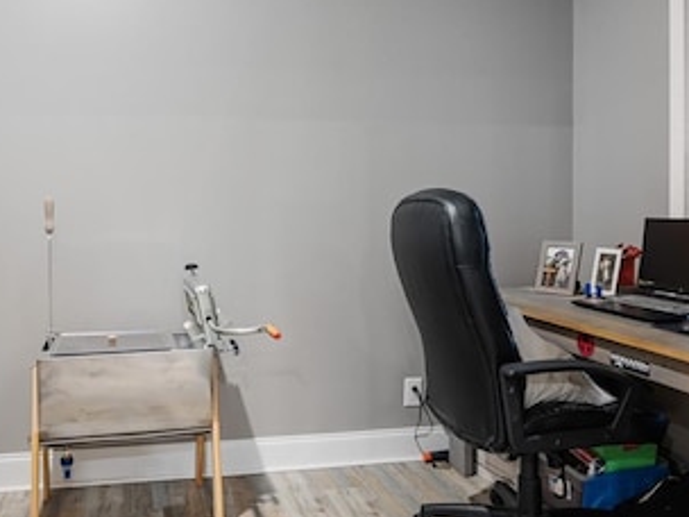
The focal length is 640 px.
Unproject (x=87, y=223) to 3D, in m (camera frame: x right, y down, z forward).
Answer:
(-1.06, -0.15, 2.51)

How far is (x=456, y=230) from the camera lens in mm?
1828

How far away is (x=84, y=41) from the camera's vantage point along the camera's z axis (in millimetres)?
2457

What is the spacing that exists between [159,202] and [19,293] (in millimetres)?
669

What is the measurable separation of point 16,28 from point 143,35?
19.8 inches

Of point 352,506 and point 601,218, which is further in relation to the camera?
point 601,218

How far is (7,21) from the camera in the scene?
236 centimetres

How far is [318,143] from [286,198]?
279mm

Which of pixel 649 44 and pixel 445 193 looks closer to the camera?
pixel 445 193

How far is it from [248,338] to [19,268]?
3.27 ft

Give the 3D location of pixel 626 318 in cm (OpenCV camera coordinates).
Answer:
(92, 19, 234)

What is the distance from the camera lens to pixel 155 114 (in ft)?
8.41

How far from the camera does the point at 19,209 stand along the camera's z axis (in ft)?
7.95

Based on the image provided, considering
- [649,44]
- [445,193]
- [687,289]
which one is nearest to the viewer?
[445,193]

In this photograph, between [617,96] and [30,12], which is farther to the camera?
[617,96]

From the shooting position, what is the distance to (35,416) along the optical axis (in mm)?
1948

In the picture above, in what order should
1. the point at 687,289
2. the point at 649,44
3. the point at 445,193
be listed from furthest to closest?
the point at 649,44, the point at 687,289, the point at 445,193

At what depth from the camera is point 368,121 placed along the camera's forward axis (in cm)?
289

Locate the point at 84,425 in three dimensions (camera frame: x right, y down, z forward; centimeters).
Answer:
(-85, 54, 203)

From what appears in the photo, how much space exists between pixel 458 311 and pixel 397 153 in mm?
1213

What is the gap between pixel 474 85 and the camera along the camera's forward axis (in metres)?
3.06

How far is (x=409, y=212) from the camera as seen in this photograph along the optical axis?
79.0 inches

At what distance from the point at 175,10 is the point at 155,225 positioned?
0.91 metres
